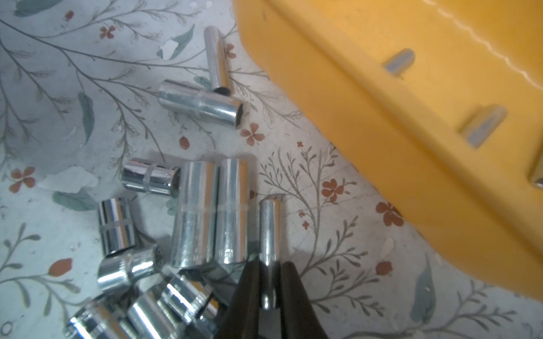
Input: How far does the camera sit from the spot at (57, 278)? Answer in centimetres.
Output: 9.8
Input: What distance is the spot at (142, 208) from the camera at? Answer in centimetres.
Output: 10.9
Input: Compute the norm of the vector from the spot at (372, 180) to the spot at (142, 208). Answer in centimetres.
Output: 13.0
Input: Report the depth value at the spot at (50, 205). Answer in centimetres.
Output: 10.7
Input: If I drew a straight line from the spot at (188, 61) to the spot at (50, 205), how long would it be? Answer in centimetres.
Output: 11.6
